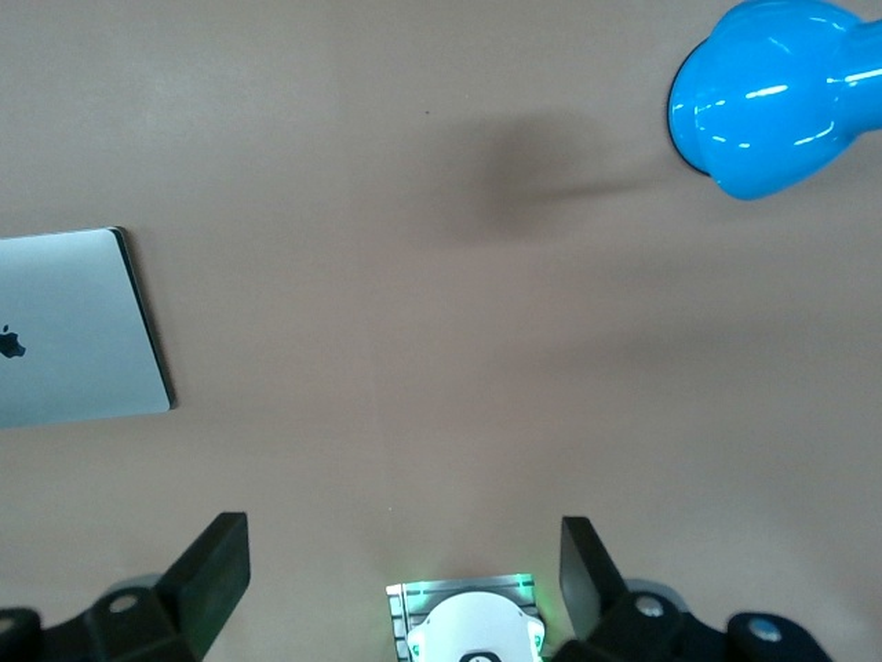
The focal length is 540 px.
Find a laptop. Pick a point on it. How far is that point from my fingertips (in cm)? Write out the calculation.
Where the fingertips would meet: pixel (409, 527), depth ≈ 16.4 cm
Laptop: pixel (77, 344), depth ≈ 57.9 cm
Ahead = object depth - fingertip depth = 57.9 - 16.4 = 41.5 cm
Right of the fingertips ≈ -39.1 cm
Down from the fingertips ≈ -4.8 cm
Distance = √(ahead² + right² + down²) = √(41.5² + (-39.1)² + (-4.8)²) = 57.2 cm
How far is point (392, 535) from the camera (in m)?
0.682
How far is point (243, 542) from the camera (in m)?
0.147
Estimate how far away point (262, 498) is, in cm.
65.8
